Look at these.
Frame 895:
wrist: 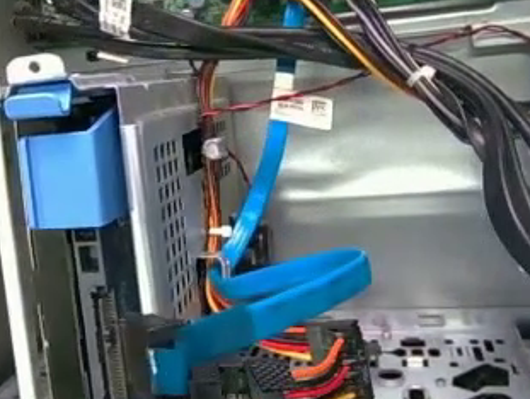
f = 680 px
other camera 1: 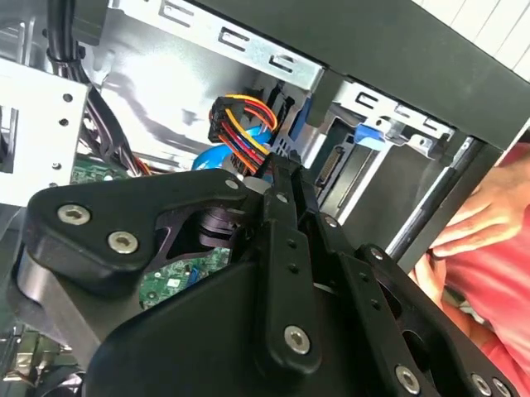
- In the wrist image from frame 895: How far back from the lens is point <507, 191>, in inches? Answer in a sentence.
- In camera coordinates, point <507, 191> has a depth of 8.2 in.
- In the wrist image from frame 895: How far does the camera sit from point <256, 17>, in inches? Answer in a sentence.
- Point <256, 17> appears at a camera distance of 11.3 in.
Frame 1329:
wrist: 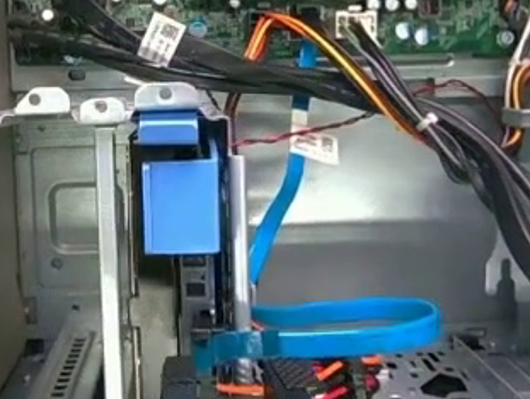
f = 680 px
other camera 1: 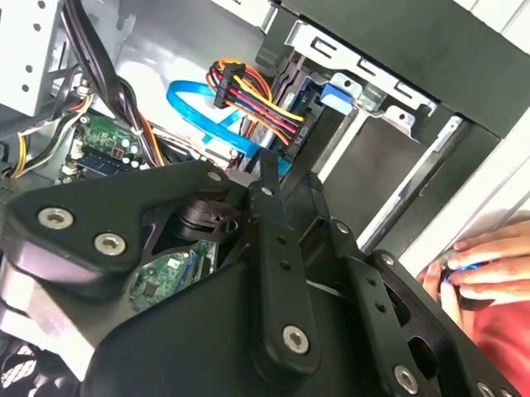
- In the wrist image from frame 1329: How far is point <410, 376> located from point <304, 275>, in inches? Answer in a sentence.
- The real-world distance between point <410, 376> and point <304, 275> is approximately 2.7 in.
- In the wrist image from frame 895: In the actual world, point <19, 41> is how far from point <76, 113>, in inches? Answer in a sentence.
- The straight-line distance between point <19, 41> and point <76, 113> is 5.9 in.
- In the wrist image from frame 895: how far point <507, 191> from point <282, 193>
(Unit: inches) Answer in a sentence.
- The actual distance between point <507, 191> and point <282, 193> is close to 5.6 in.
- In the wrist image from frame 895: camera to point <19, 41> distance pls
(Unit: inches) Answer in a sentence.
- The camera is separated from point <19, 41> by 12.2 in.
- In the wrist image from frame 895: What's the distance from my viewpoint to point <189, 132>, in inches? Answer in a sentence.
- Along the camera's viewing axis, point <189, 132> is 9.8 in out.
